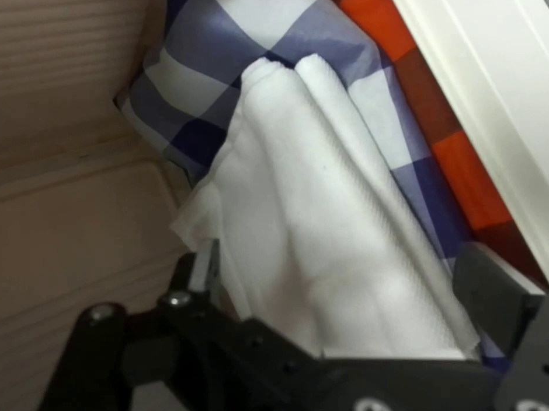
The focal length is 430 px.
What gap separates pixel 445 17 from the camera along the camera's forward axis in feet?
0.526

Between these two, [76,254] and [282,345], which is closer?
[282,345]

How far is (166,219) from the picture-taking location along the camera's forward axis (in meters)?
0.389

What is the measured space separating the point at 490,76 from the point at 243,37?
11.6 centimetres

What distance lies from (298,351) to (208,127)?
0.681ft

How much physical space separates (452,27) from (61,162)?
1.087ft

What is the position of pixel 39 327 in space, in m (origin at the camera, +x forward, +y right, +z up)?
(0.315, -0.177, -0.093)

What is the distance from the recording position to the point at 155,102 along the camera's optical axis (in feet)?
0.914

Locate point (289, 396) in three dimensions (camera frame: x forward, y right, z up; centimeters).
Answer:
(7.8, 0.3, -3.5)

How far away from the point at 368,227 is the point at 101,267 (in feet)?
0.834

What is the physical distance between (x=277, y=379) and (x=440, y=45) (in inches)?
5.42

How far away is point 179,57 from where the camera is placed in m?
0.235

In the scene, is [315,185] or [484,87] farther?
[315,185]

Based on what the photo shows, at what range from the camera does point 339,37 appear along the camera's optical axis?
199 millimetres

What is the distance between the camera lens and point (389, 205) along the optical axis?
18.6 centimetres

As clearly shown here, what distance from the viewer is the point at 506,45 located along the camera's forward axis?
15.9 centimetres

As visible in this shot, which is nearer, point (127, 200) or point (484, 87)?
point (484, 87)

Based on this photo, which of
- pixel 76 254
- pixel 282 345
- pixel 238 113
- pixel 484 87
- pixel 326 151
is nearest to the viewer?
pixel 282 345

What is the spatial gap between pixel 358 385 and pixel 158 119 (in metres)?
0.249

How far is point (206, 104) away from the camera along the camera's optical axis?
10.18 inches

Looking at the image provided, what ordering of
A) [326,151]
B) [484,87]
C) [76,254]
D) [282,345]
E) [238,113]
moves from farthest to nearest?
[76,254] > [238,113] > [326,151] > [484,87] > [282,345]

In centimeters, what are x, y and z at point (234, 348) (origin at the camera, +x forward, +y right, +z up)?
(8.9, -0.8, -3.0)

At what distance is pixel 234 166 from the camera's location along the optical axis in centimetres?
24.8
